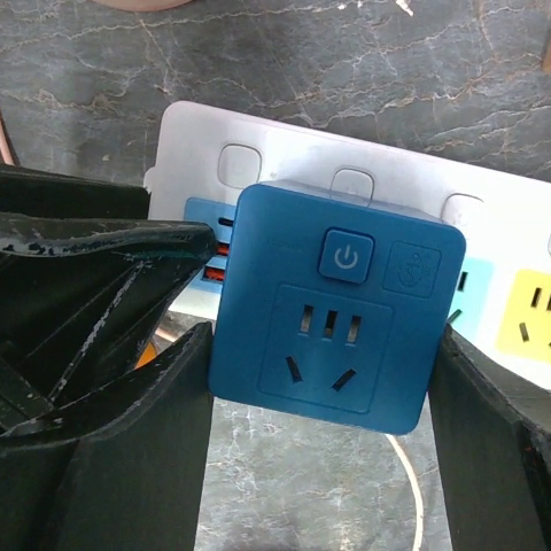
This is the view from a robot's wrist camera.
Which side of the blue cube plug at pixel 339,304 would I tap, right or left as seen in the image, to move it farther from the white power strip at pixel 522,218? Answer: Right
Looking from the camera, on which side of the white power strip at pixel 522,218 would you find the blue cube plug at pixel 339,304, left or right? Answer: Left
